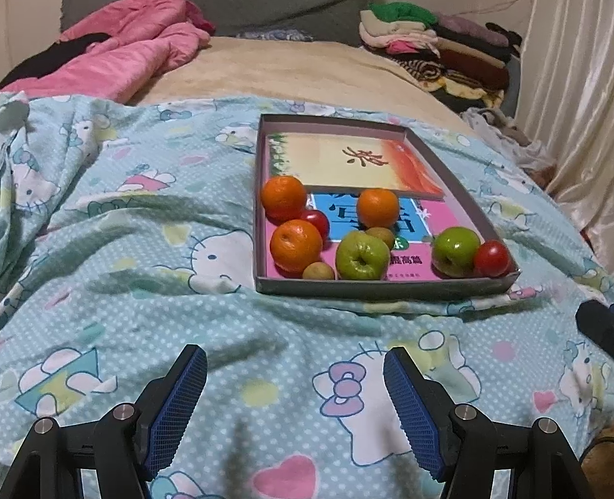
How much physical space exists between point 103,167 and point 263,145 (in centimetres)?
20.6

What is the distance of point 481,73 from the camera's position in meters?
1.333

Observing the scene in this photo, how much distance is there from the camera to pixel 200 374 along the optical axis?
3.90 inches

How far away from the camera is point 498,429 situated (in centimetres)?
6.2

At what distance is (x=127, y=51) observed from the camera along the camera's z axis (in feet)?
1.793

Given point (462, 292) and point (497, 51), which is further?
point (497, 51)

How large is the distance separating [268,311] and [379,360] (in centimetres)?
8.1

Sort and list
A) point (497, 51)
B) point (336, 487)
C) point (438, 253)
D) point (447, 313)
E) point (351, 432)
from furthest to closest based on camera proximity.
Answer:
point (497, 51) → point (438, 253) → point (447, 313) → point (351, 432) → point (336, 487)

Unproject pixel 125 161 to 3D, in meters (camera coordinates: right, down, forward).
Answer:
(-0.223, -0.113, 0.317)

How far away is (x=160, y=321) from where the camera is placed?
0.177m

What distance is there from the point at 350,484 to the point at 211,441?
0.081m

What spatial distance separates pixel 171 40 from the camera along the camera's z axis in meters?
0.861

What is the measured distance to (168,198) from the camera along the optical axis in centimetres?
24.8

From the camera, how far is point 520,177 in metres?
0.424

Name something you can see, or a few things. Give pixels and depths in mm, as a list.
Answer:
- soft bed [108, 309]: 181 mm
- cardboard tray [383, 287]: 198 mm

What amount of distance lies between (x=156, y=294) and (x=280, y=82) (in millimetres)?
626

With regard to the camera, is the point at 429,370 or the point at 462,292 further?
the point at 462,292

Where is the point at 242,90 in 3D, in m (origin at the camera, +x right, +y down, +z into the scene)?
(-0.129, -0.329, 0.555)
